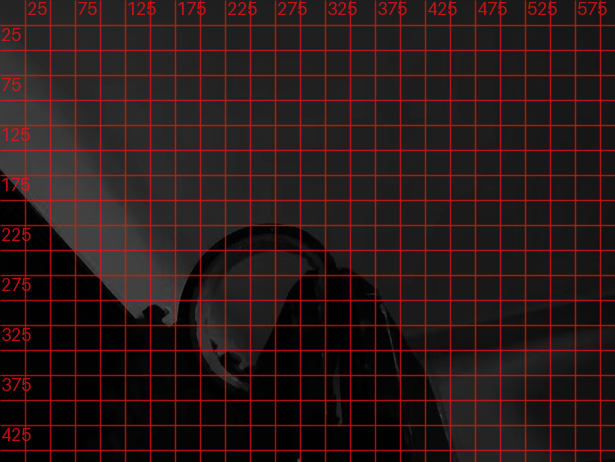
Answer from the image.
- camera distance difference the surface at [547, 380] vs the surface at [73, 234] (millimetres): 250
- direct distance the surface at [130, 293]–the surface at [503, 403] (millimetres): 705
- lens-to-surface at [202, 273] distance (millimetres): 106
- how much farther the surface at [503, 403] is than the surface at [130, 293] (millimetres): 156
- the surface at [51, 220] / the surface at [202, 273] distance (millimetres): 529
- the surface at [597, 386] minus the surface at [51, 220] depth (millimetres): 256
